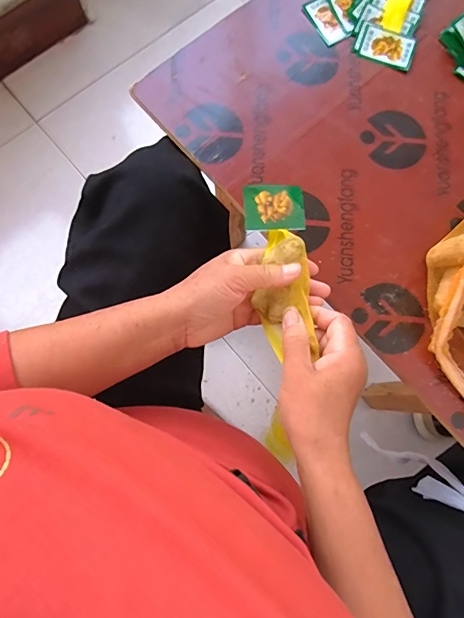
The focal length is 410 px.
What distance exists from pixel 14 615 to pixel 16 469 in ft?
0.185

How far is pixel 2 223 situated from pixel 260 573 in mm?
943

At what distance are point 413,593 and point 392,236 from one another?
35.0 centimetres

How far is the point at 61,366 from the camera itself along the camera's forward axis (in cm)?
32.3

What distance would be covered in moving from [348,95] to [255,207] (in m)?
0.210

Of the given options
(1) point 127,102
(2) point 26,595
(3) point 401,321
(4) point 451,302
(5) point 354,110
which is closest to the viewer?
(2) point 26,595

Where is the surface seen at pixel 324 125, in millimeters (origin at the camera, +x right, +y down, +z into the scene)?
(101, -201, 453)

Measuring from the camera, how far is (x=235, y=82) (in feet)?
1.532

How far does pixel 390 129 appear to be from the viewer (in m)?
0.456

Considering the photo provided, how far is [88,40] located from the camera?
101.6 cm

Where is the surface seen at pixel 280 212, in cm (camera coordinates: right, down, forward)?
(4.4, -8.7, 37.3)

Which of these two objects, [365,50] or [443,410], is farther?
[365,50]

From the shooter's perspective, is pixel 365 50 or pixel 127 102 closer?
pixel 365 50

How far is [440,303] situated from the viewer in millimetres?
387

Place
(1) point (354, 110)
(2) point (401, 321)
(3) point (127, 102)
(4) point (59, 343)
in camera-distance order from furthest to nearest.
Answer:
(3) point (127, 102), (1) point (354, 110), (2) point (401, 321), (4) point (59, 343)

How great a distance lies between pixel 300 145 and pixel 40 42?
88.6 centimetres

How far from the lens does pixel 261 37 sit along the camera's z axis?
47.7 centimetres

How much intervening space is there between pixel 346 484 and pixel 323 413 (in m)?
0.051

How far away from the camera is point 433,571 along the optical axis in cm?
39.4

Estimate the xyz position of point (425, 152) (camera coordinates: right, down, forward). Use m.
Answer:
(0.210, -0.170, 0.449)

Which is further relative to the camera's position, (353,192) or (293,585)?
(353,192)

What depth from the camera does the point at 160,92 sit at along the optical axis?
0.454m

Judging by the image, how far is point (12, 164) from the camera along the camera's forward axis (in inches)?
36.91
